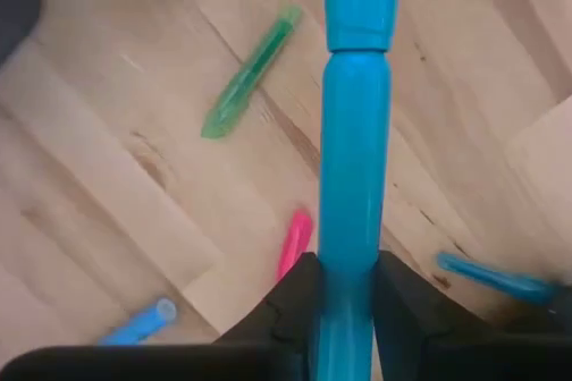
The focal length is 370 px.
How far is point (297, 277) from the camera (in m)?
0.086
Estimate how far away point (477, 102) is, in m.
0.210
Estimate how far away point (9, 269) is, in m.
0.265
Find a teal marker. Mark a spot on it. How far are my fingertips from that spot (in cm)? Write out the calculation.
Where the fingertips would meet: at (344, 269), depth ≈ 10.9 cm
Teal marker: at (353, 170), depth ≈ 9.0 cm
Ahead = object depth − fingertip depth = 9.0 − 10.9 = -1.9 cm
Right of the fingertips ≈ 0.0 cm
Down from the fingertips ≈ -2.7 cm
Distance = √(ahead² + right² + down²) = √((-1.9)² + 0.0² + (-2.7)²) = 3.3 cm
